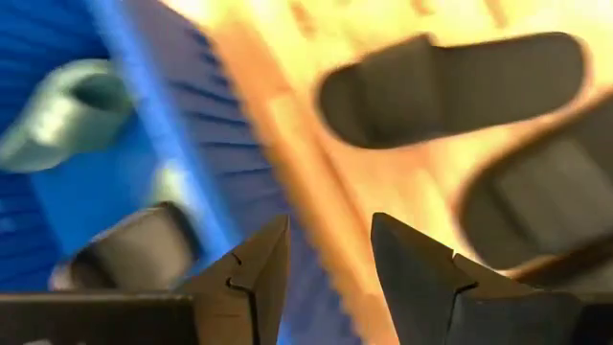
Query: Tell me how far into the scene the black slide at [424, 91] sits, measured from the camera. Tell me briefly.
Result: 31.6 centimeters, roughly.
Query: Gripper needs to face the black slide at [424, 91]. What's the shift across and up/down? Tell me briefly.
Result: The offset is 10.8 centimeters right and 2.8 centimeters up.
